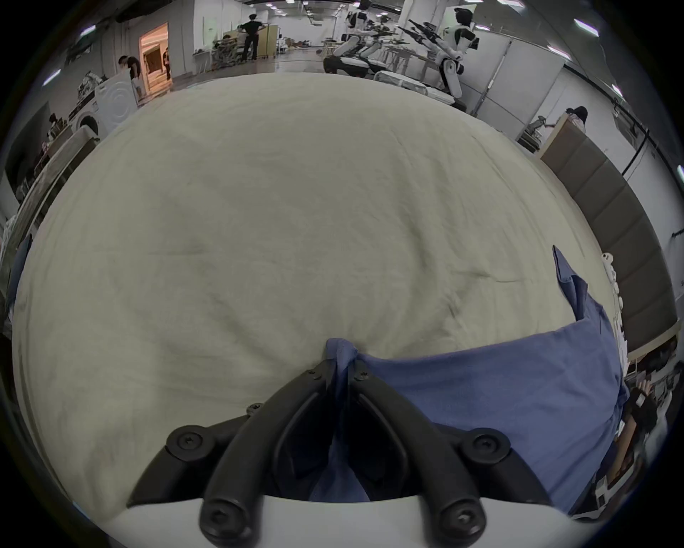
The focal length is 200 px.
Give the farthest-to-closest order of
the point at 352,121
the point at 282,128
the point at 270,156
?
the point at 352,121, the point at 282,128, the point at 270,156

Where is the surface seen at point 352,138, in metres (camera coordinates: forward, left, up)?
(0.196, -0.012, 0.155)

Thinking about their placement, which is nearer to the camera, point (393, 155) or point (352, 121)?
point (393, 155)

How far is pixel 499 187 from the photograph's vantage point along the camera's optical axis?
22.1cm

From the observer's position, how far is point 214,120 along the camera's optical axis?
19.8cm

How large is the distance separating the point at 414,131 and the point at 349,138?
0.129 metres

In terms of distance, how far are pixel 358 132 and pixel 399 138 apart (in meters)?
0.056

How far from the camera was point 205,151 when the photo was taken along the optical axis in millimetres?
157

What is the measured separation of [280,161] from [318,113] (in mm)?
146

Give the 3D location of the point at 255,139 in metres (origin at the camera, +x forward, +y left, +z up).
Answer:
(0.173, 0.094, 0.146)

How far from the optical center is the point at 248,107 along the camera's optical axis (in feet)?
0.734

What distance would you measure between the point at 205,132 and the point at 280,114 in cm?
10.5

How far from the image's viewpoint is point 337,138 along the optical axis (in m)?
0.191

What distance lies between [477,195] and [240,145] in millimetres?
265

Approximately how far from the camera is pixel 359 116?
0.238m

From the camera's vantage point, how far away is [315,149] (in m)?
0.173

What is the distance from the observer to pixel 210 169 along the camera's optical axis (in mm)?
144

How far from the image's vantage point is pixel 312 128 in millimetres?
197

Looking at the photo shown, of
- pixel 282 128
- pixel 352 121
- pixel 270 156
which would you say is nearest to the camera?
pixel 270 156

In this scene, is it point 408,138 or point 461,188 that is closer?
point 461,188

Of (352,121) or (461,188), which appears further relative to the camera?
(352,121)

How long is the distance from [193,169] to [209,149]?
37 millimetres

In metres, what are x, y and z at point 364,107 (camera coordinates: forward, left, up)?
(0.269, -0.038, 0.288)
